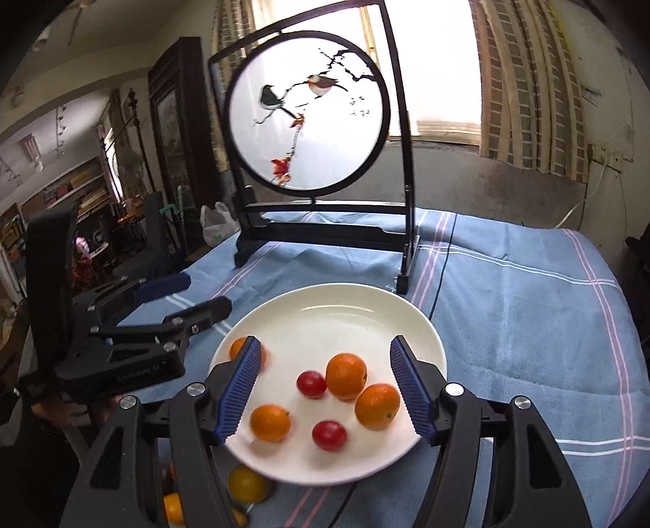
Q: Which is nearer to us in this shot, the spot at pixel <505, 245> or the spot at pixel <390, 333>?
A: spot at pixel <390, 333>
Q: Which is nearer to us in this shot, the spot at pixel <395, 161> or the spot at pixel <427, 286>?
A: spot at pixel <427, 286>
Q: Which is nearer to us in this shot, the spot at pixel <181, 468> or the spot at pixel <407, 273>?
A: spot at pixel <181, 468>
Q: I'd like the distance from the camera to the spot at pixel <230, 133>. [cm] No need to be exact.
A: 39
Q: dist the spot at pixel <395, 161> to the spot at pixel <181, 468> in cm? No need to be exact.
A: 110
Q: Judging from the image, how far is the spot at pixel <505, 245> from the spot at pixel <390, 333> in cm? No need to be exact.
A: 33
